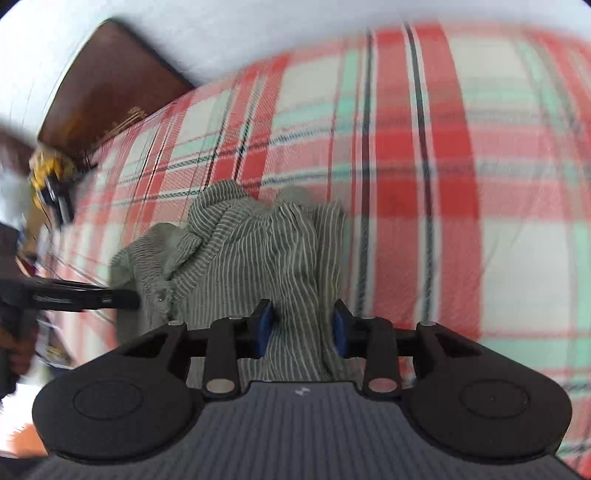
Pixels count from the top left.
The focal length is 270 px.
How much farther into the scene does pixel (x=259, y=45) lie than pixel (x=451, y=359), in centimetres?
Answer: 29.3 centimeters
quick check: pixel (x=376, y=461) or pixel (x=133, y=179) closer to cam?
Answer: Pixel (x=376, y=461)
Give the depth of pixel (x=427, y=251) relative to the camera. I need it in centimetres.
Answer: 19.3 centimeters
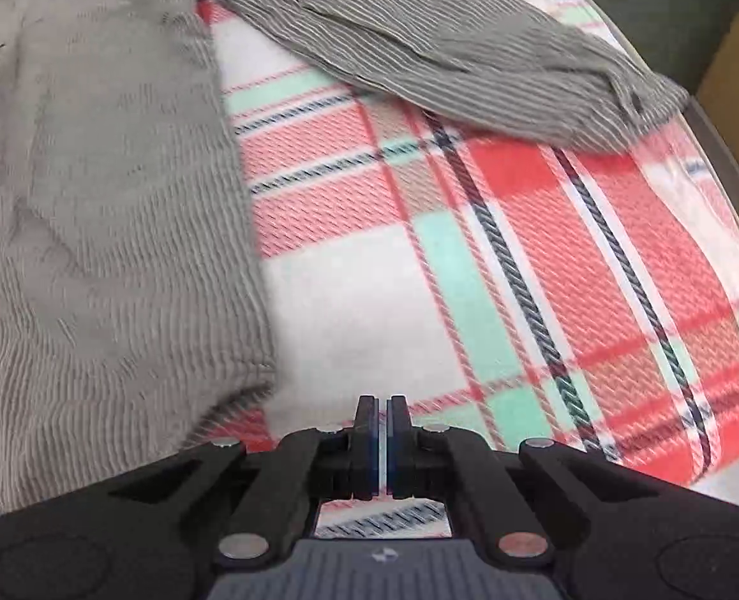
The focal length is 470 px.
How much farther into the scene does pixel (x=684, y=264) lie than pixel (x=99, y=514), in centimetres?
Answer: 11.7 centimeters
quick check: pixel (x=166, y=219) or pixel (x=250, y=12) closer to cam?
Answer: Pixel (x=166, y=219)
Give the depth of pixel (x=667, y=346) relative to the camera. I need it in centimetres.
Answer: 16.9 centimeters
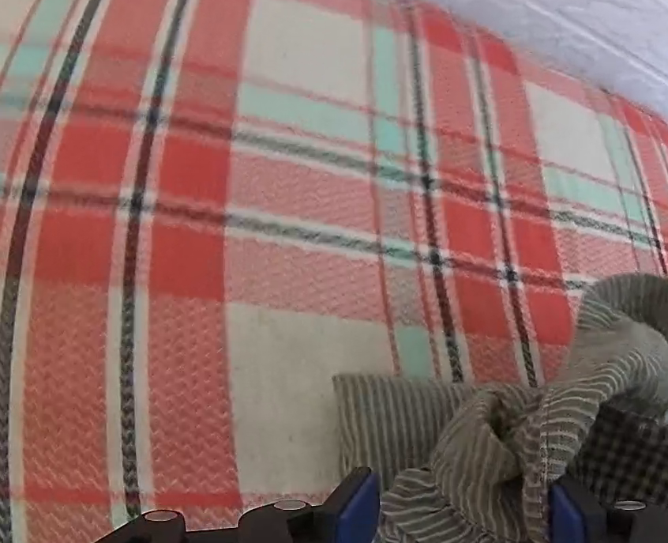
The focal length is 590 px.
quick check: pixel (x=186, y=254) or pixel (x=259, y=63) closer to cam?
Answer: Pixel (x=186, y=254)
Give the depth of pixel (x=233, y=461) relative to the camera. I need it in centimetres.
Answer: 21.3 centimeters
